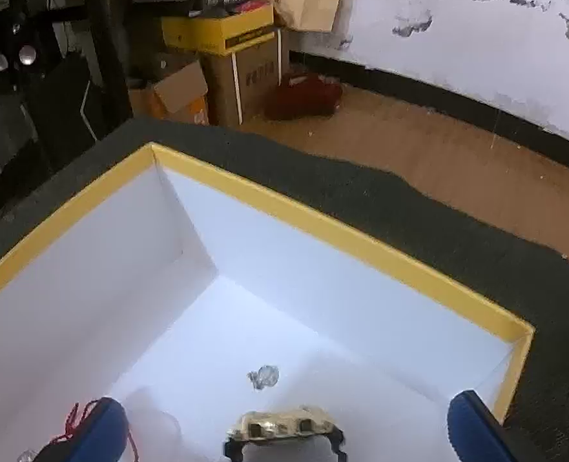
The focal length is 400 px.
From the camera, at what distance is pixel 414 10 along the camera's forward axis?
46.99 inches

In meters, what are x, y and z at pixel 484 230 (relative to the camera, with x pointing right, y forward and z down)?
(0.188, 0.340, -0.006)

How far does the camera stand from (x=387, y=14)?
125.9cm

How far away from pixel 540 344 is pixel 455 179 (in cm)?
96.3

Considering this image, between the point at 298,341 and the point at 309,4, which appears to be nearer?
the point at 298,341

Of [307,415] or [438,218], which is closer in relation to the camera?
[307,415]

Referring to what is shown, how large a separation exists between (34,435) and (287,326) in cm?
20.0

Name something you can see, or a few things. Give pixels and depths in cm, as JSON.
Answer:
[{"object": "wooden floor", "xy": [514, 164], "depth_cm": 119.1}]

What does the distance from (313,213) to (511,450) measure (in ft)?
0.450

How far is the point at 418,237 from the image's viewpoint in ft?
1.073

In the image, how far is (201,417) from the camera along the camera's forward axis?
0.726ft

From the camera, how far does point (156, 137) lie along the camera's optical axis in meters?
0.460

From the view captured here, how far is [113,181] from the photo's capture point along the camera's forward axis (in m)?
0.227

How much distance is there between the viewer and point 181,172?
0.775 ft

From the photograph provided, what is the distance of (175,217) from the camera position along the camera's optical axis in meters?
0.281

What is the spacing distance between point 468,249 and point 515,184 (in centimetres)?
99.9

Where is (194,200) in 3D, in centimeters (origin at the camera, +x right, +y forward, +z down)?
(-5.7, 24.8, -2.0)

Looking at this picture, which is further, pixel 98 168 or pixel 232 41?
pixel 232 41
